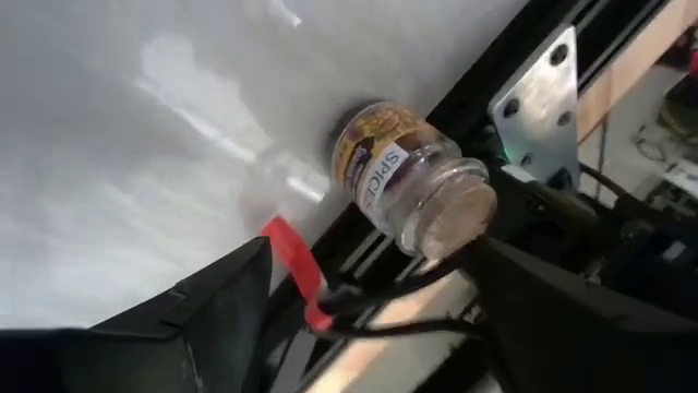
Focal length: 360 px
Question: How far away along the pointing direction is the red strip at (296, 268) from the gripper fingertips?
Answer: about 2.0 centimetres

Question: Shift the hand to face the red strip at (296, 268): how much over and up or down?
Answer: 2.9 centimetres to the left, 1.8 centimetres down

Question: Distance from the jaw tips to the round tan-topped spice jar at (409, 176) along the approach axis?
Answer: about 0.9 centimetres

